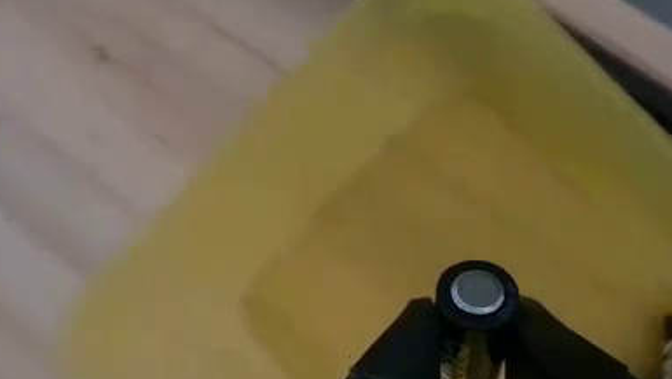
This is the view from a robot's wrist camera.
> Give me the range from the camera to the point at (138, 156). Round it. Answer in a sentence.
Seen from the camera, the point at (138, 156) lies at a depth of 21cm.
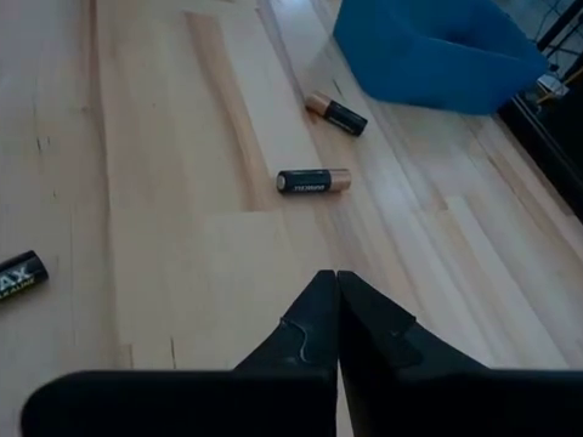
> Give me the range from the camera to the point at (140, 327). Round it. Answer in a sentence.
Seen from the camera, the point at (140, 327) lies at a depth of 17cm.
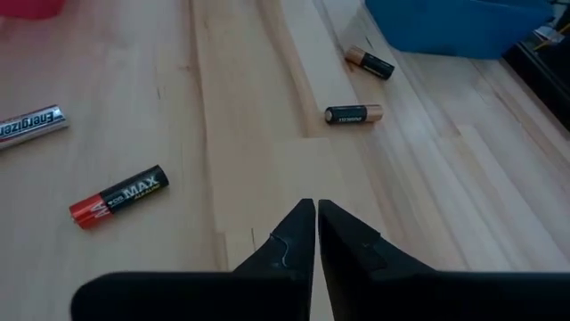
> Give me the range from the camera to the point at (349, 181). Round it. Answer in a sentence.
Seen from the camera, the point at (349, 181) lies at a depth of 21cm.
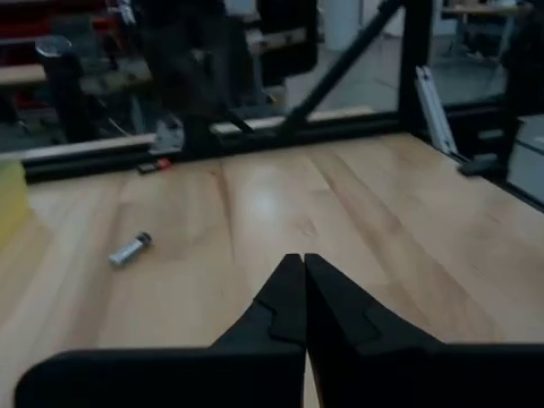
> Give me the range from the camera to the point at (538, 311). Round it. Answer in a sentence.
Seen from the camera, the point at (538, 311) lies at a depth of 27cm.
